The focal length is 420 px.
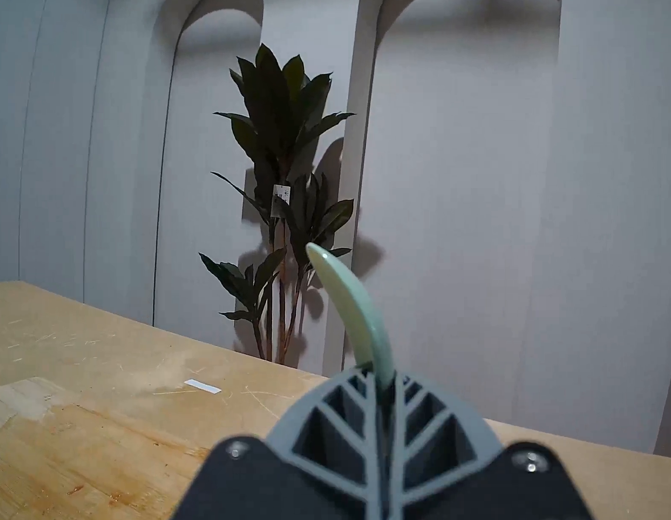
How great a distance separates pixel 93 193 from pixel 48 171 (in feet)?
0.924

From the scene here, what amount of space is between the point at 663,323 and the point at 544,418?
523 mm

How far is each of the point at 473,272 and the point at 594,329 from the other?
0.513m

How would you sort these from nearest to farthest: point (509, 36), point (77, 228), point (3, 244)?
point (509, 36)
point (3, 244)
point (77, 228)

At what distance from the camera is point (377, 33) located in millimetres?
1796

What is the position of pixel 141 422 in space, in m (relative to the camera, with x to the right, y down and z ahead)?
(-0.152, 0.126, 0.318)

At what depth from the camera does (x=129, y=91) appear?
2287mm

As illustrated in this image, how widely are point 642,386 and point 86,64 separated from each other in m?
3.162

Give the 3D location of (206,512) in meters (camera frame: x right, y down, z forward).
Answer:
(-0.021, 0.040, 0.063)

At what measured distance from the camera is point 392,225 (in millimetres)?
1805

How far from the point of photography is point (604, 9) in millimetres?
1203

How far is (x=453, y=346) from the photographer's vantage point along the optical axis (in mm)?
1690

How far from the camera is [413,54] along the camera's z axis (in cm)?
172.8

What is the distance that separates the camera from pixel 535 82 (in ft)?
4.903

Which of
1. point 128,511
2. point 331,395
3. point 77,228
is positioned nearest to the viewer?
point 331,395

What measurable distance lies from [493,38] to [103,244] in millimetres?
2341

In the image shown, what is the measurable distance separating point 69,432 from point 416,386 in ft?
0.993

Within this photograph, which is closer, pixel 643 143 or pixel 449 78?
pixel 643 143

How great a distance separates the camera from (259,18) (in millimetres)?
2096

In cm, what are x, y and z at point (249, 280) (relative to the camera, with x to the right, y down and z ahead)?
(-36.7, 9.0, 177.0)

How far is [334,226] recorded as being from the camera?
5.430 feet

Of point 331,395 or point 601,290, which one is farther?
point 601,290

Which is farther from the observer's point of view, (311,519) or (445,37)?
(445,37)
